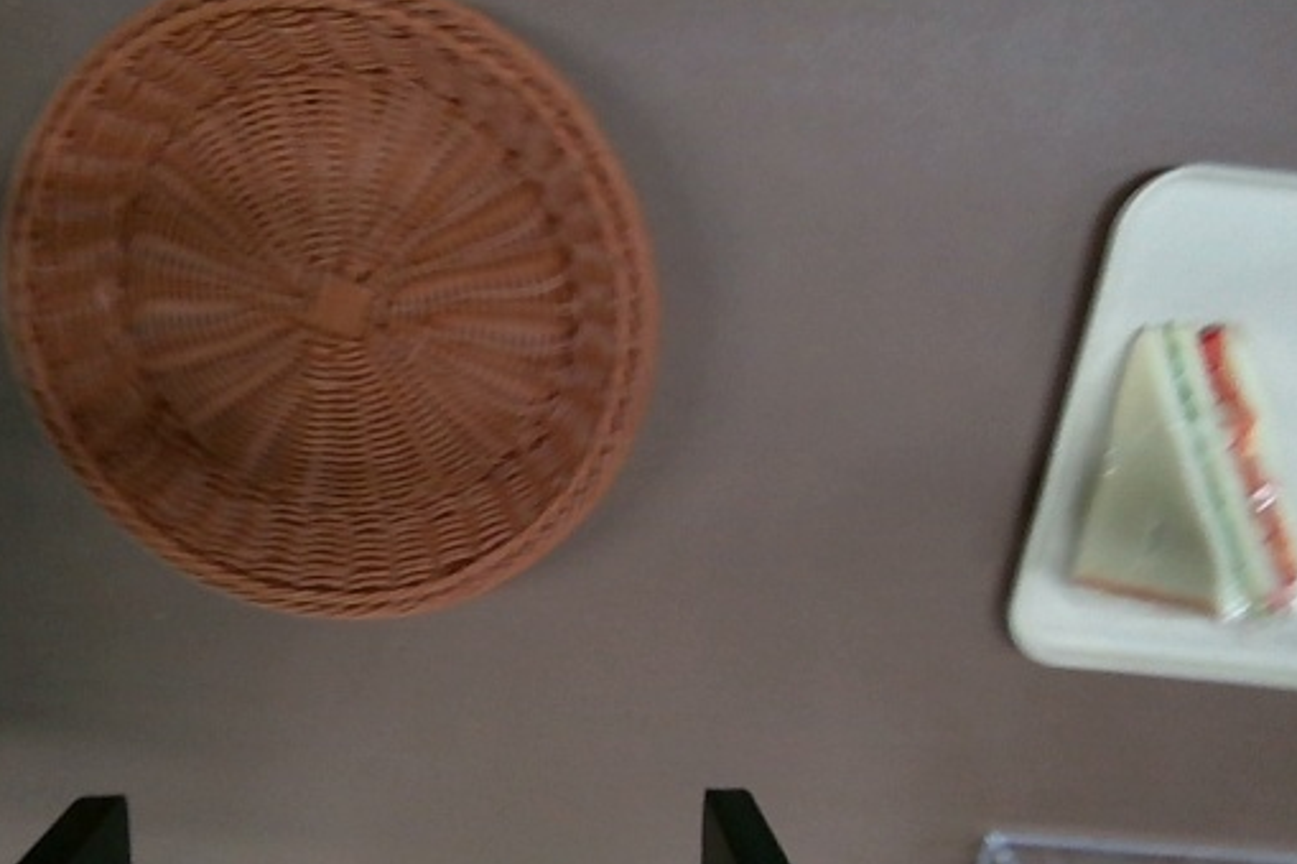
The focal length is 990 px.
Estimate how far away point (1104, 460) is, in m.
0.505
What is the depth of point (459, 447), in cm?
50.0
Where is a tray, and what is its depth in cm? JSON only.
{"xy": [1270, 263], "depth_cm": 47.4}
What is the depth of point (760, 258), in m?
0.480
